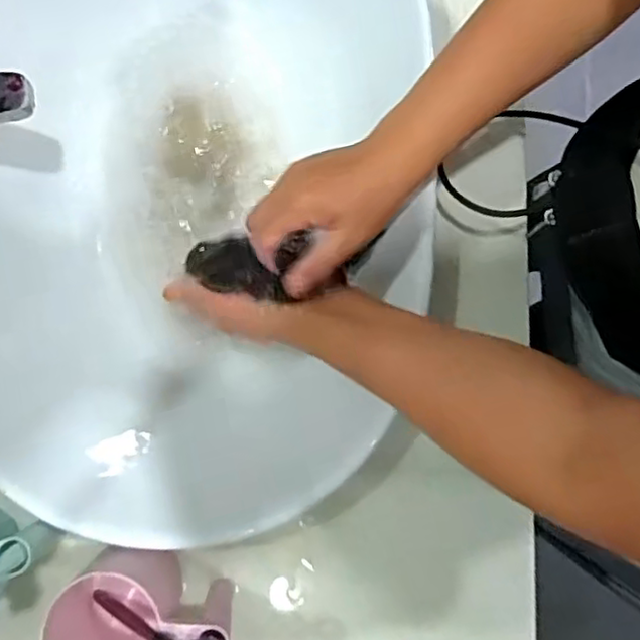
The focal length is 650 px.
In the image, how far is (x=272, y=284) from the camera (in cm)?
45.5

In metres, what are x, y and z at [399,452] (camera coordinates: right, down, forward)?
(0.062, 0.100, 0.542)

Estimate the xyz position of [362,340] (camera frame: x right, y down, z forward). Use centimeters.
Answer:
(2.7, 1.0, 43.1)

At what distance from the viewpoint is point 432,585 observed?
0.55 m

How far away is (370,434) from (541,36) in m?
0.31

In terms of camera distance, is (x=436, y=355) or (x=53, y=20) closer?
(x=436, y=355)

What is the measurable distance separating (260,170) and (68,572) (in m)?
0.38

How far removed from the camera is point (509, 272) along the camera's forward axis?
561 millimetres

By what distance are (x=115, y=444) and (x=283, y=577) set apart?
0.17 metres

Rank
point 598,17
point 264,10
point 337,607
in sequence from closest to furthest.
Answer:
point 598,17 < point 337,607 < point 264,10

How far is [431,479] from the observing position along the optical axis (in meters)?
0.55

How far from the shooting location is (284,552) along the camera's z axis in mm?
541

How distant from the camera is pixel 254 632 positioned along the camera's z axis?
0.54 meters

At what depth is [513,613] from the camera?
1.786ft

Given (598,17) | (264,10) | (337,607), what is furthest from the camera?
(264,10)

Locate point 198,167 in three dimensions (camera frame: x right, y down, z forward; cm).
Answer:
(-11.9, -15.0, 61.1)

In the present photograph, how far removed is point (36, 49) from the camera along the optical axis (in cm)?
55.1

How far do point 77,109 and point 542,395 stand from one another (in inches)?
18.73

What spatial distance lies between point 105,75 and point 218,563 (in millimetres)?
445

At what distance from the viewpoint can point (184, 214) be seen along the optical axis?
1.990ft

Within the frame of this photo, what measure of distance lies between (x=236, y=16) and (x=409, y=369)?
1.347 feet

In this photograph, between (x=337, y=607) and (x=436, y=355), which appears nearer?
(x=436, y=355)
